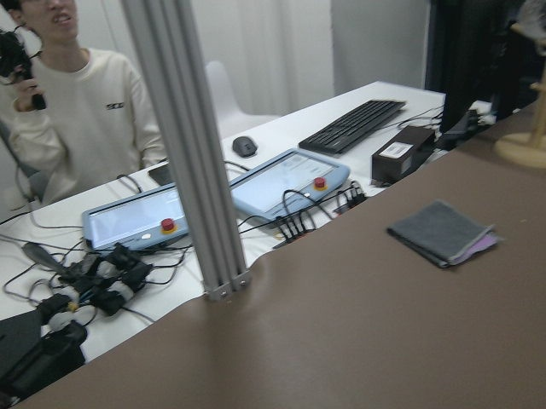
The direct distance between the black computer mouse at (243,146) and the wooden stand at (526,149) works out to 72.0 centimeters.
